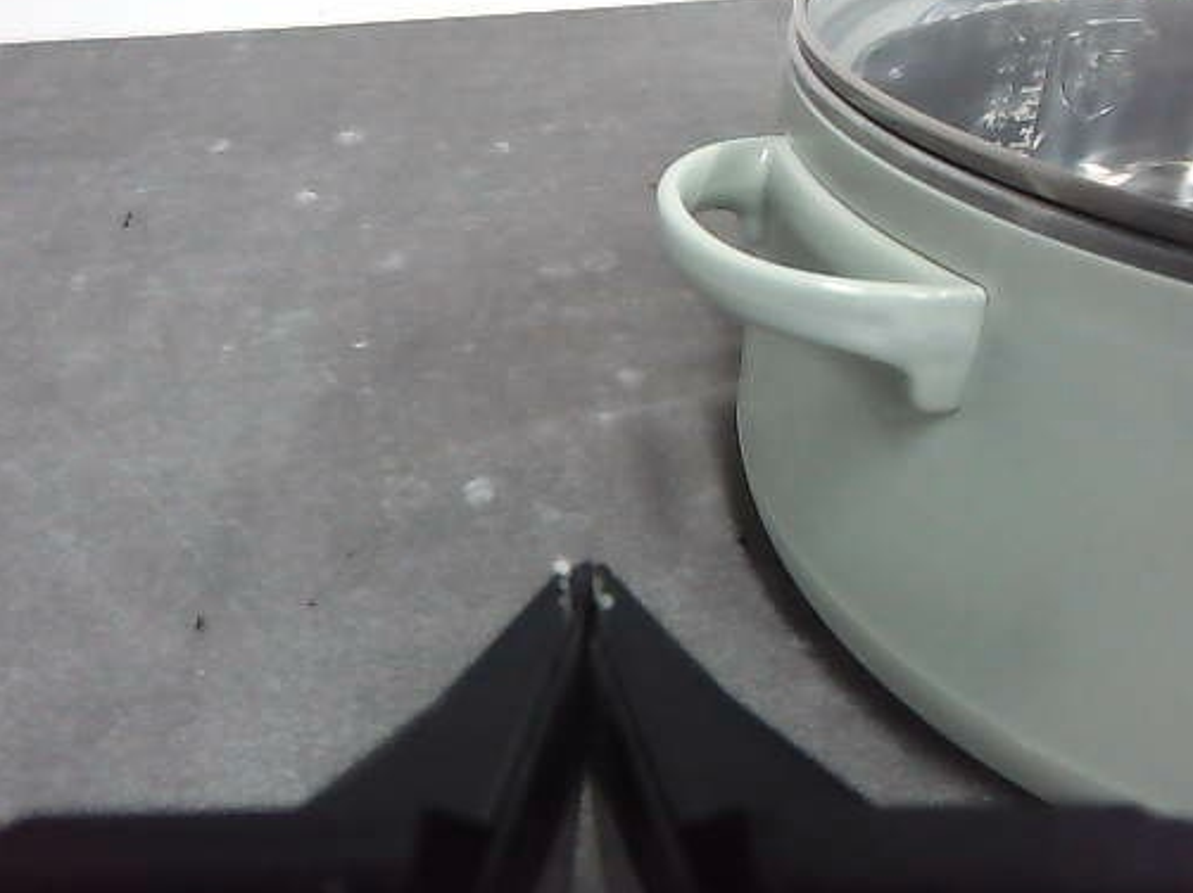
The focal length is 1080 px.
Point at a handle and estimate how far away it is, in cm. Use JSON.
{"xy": [911, 317], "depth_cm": 17.8}
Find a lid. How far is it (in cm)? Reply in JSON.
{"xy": [1106, 48], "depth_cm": 31.6}
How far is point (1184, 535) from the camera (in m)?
0.17
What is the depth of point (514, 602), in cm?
28.4
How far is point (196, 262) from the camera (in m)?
0.44
